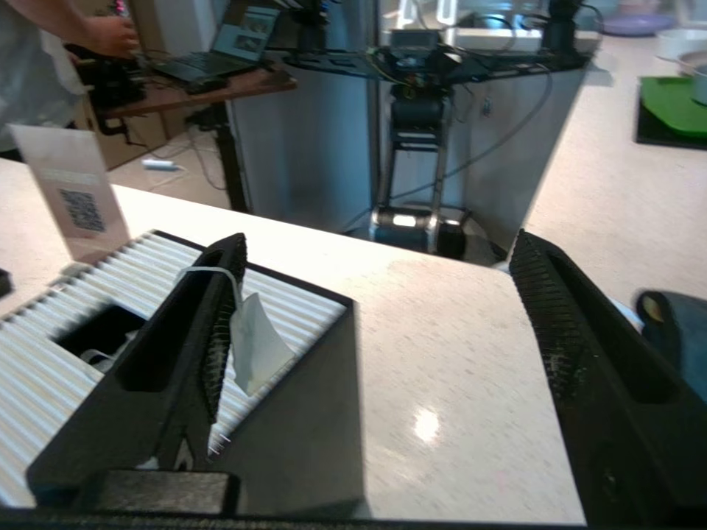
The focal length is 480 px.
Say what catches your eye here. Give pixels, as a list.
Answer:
- small white paper tag (254,341)

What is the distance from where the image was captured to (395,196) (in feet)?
4.942

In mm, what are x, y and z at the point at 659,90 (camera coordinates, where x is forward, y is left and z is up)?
(798, -510, 291)

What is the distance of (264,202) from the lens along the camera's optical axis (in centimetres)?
196.7

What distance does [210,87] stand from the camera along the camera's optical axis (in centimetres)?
123.6

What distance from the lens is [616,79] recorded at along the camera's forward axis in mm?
946

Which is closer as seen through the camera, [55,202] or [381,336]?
[381,336]

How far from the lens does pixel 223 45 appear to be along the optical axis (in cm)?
149.0

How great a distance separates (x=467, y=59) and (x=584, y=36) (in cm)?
30.4

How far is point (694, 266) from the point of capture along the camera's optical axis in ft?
1.482

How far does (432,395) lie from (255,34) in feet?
4.350

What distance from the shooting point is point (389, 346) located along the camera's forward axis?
38.2cm

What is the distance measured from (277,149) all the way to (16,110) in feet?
3.161

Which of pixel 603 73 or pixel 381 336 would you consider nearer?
pixel 381 336

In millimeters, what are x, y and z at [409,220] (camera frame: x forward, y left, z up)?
(1202, -141, 111)

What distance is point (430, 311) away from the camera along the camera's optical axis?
41.4 cm

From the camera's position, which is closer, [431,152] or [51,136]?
[51,136]

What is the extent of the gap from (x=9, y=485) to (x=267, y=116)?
1712 millimetres
